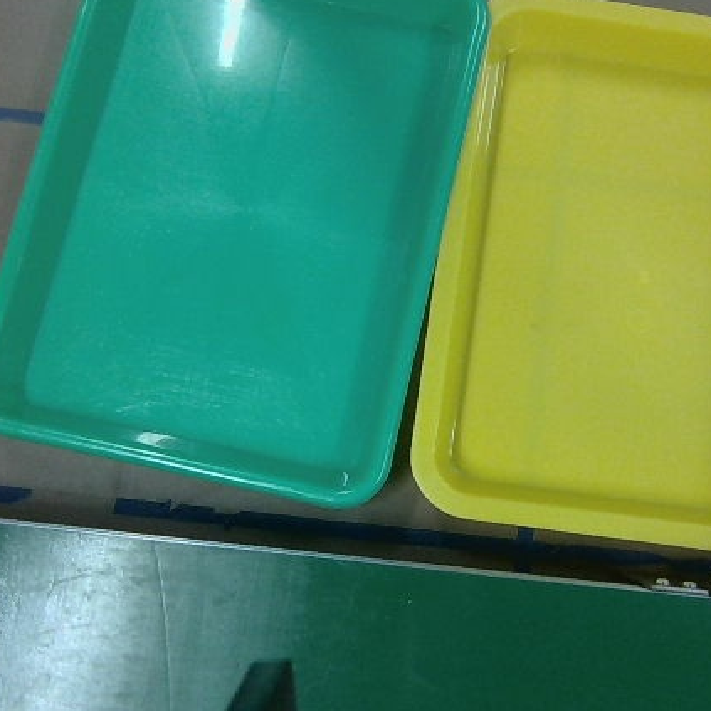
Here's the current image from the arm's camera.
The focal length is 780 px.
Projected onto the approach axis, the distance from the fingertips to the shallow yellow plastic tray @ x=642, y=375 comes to 13.2 inches.
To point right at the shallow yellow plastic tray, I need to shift 3.8 inches to the right and 1.2 inches up.
